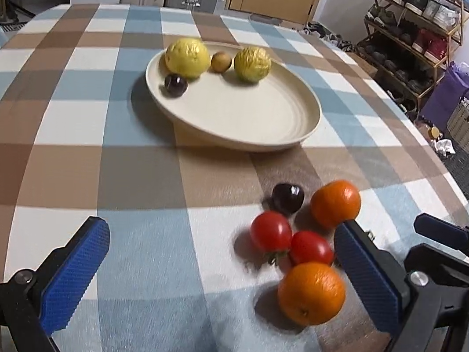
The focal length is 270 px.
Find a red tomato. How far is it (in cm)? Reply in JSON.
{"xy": [271, 233], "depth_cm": 16.6}
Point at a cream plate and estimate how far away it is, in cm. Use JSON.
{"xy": [276, 112], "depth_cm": 31.4}
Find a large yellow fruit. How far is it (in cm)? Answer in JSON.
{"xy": [188, 59], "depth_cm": 29.1}
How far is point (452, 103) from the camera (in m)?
1.02
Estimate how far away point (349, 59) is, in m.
0.58
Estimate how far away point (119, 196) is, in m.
0.19
